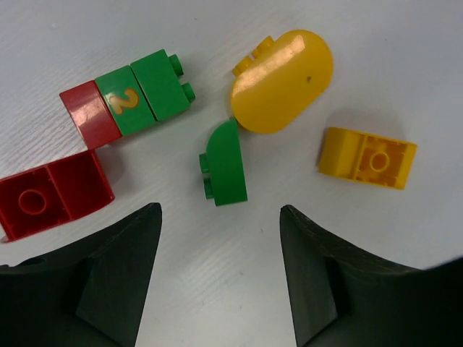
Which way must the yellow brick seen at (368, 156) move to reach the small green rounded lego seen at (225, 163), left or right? left
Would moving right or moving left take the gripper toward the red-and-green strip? left
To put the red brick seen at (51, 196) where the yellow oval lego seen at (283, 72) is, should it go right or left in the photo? right
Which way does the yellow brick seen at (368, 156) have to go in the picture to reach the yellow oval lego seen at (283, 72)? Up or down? up
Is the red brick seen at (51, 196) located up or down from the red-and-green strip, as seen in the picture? down
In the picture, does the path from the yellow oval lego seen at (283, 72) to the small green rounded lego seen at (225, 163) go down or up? down
